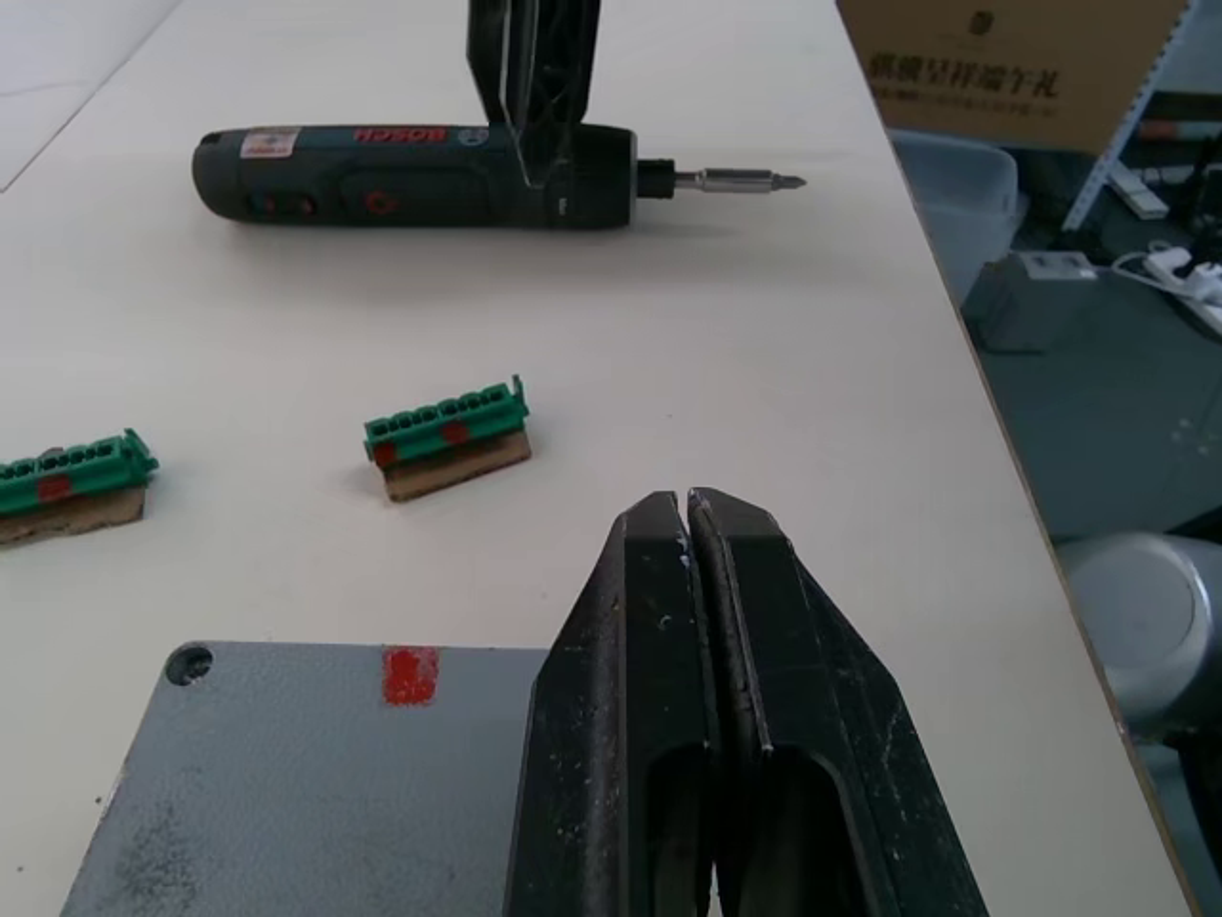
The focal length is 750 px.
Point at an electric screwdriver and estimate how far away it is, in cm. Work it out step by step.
Location: (384, 172)
Endpoints: (193, 176), (795, 176)
Size in the image = 795 - 193 = 602 px
Real size ~ 23.5 cm
Depth = focal length * real size / size in the image = 750 * 23.5 / 602 = 29.3 cm
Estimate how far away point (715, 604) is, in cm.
7.1
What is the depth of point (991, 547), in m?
0.211
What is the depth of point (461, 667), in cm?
12.7
